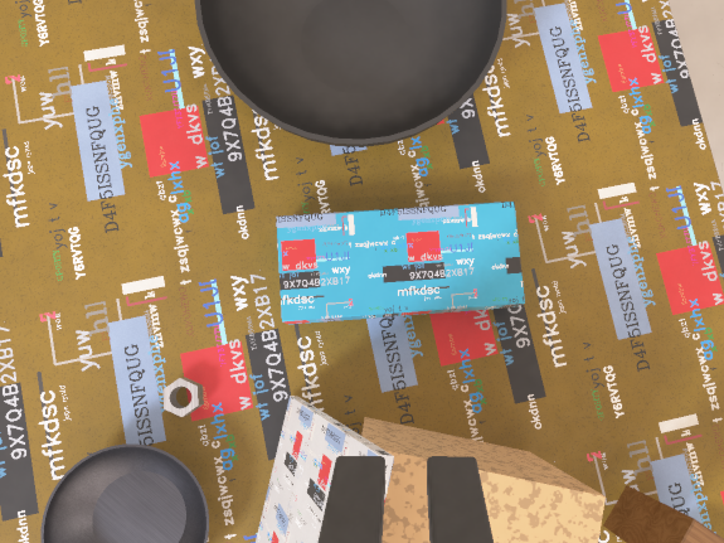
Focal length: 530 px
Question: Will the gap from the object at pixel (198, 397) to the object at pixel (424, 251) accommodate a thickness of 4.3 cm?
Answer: Yep

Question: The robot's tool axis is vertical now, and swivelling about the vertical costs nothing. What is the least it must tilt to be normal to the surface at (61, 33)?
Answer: 0 degrees

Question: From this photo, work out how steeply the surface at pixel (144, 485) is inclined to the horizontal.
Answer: 0 degrees

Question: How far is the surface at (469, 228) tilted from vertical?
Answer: 90 degrees

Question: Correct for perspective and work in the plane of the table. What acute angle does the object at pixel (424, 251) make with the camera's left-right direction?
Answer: 4 degrees

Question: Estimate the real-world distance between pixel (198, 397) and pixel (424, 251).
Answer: 15.5 cm

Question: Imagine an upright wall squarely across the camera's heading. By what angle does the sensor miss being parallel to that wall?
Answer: 80 degrees

